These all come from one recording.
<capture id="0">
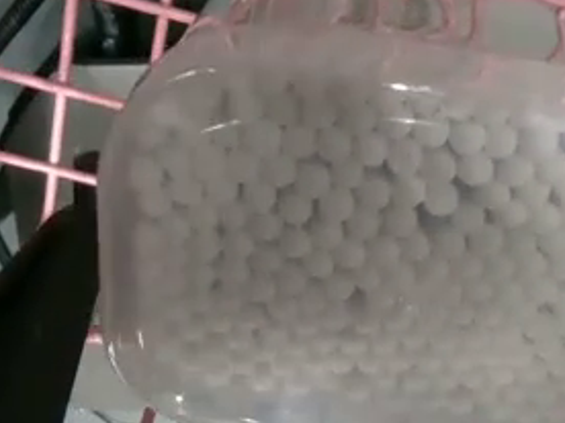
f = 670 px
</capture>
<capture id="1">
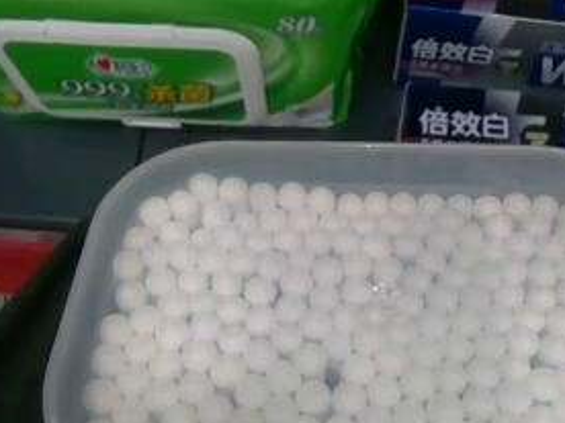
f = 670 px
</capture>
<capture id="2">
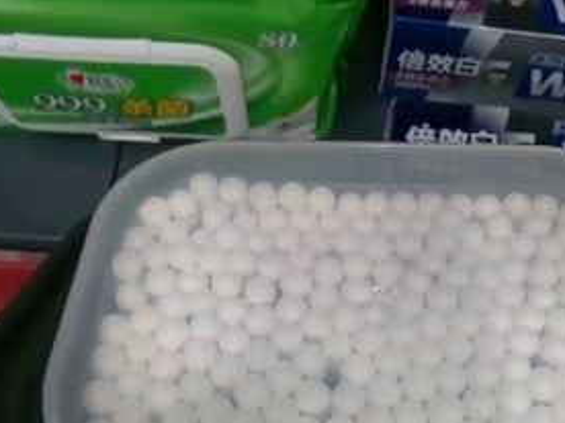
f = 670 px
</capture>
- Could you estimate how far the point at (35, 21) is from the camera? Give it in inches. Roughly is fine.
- 10 inches
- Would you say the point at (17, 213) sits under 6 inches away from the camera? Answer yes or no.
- No
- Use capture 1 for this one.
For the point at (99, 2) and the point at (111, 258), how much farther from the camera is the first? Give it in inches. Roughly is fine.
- 7 inches
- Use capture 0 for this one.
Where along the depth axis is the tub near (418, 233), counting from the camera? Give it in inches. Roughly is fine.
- 4 inches
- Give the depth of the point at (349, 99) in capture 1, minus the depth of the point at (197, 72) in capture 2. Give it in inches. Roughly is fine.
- 3 inches
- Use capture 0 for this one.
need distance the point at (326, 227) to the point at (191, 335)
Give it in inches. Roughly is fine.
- 1 inch
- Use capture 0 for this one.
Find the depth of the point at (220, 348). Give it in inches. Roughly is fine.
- 4 inches
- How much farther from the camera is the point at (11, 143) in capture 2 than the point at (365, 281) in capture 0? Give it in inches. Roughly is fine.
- 10 inches
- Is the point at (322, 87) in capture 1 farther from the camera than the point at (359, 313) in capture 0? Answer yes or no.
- Yes
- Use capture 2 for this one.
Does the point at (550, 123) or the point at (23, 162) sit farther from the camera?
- The point at (23, 162)
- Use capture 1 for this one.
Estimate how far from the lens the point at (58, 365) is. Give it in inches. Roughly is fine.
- 3 inches
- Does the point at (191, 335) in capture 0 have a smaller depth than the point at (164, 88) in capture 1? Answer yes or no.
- Yes
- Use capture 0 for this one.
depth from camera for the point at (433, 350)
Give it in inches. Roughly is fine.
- 4 inches
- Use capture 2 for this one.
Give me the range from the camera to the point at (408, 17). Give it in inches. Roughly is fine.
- 12 inches
